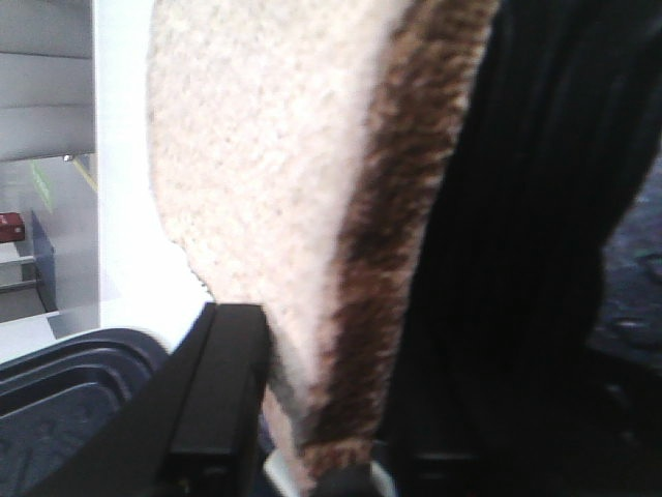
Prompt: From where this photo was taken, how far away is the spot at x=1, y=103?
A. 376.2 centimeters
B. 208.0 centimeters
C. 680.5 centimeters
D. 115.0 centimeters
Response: D.

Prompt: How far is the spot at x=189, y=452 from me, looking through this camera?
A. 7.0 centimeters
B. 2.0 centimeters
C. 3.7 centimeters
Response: A.

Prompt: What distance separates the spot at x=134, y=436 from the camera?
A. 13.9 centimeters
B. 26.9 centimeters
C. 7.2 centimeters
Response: C.

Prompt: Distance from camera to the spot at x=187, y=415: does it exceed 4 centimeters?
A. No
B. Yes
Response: B.

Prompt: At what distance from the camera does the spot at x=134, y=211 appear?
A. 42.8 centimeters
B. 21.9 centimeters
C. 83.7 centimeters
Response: A.

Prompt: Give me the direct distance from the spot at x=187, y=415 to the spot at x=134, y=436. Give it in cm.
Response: 0.8 centimeters

